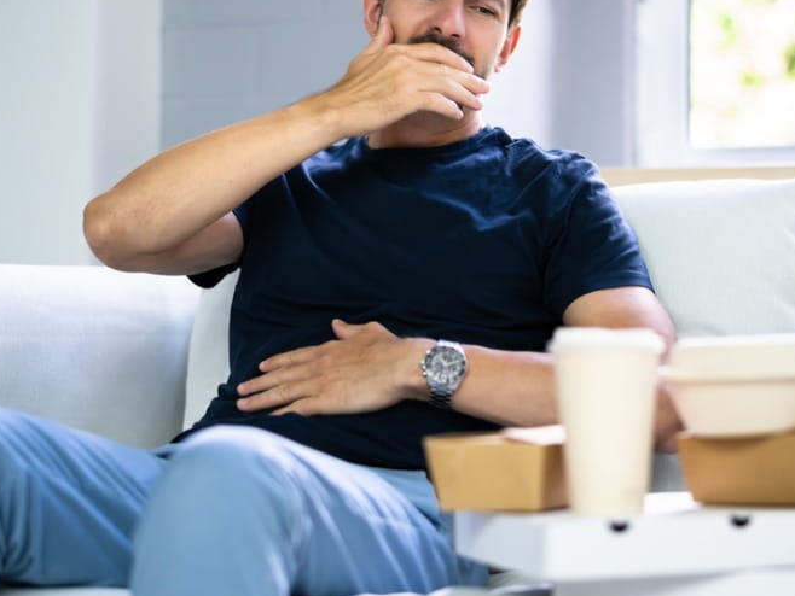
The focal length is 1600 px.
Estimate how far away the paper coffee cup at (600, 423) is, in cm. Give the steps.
Opposite edges: (608, 329), (602, 518)
Real size ≈ 14.1 cm
Size in the image = sqrt((608 - 602)^2 + (518 - 329)^2) = 189 px
Depth = focal length * real size / size in the image = 1600 * 14.1 / 189 = 119.4 cm
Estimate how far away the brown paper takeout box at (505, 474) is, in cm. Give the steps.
Opposite edges: (429, 476), (565, 464)
Real size ≈ 10.7 cm
Size in the image = sqrt((565 - 429)^2 + (476 - 464)^2) = 137 px
Depth = focal length * real size / size in the image = 1600 * 10.7 / 137 = 125.0 cm
